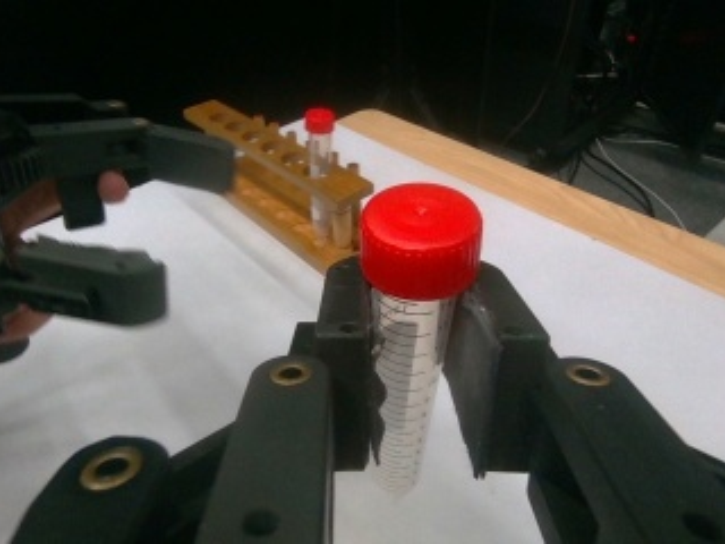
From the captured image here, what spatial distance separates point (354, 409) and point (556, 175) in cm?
178.1

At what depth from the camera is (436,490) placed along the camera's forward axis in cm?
27.2

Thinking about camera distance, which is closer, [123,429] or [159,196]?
[123,429]

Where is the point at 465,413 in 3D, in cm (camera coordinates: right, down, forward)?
(1.8, 2.5, 8.7)

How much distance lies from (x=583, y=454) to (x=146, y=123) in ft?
0.72

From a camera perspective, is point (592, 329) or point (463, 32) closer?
point (592, 329)

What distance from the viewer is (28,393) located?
13.22 inches

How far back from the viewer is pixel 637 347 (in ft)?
1.11

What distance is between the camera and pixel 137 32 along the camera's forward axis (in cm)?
103.0

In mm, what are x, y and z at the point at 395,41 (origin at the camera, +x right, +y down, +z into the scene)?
(103, -724, 1543)

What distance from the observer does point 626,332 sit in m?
0.35

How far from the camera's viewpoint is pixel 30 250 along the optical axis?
14.1cm

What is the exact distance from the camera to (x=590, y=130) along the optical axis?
1.73 m

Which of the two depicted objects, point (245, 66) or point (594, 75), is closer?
point (245, 66)

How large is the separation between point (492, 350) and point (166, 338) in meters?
0.34

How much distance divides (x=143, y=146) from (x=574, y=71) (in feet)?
4.99

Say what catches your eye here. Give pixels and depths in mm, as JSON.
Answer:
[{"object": "tube", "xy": [411, 375], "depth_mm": 97}]

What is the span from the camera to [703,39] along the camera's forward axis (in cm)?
146.9
